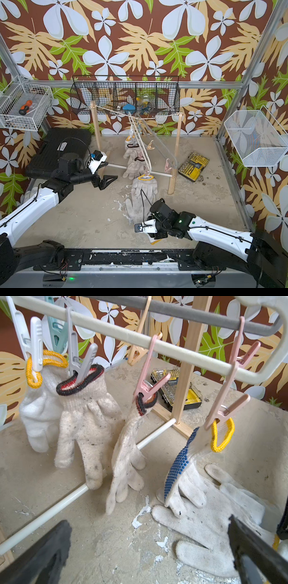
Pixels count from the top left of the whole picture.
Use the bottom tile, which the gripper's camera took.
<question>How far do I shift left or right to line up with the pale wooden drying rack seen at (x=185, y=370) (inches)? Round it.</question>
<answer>3 in to the right</answer>
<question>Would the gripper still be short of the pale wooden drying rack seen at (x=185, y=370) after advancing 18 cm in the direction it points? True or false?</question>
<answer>true</answer>
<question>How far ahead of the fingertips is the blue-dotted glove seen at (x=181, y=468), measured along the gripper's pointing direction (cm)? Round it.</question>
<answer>12 cm</answer>
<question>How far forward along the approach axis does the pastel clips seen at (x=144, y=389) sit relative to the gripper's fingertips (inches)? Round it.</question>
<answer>6 in</answer>
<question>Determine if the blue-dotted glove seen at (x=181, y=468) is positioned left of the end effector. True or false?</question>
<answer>false</answer>
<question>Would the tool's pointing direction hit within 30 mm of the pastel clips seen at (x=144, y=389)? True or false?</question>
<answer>false</answer>
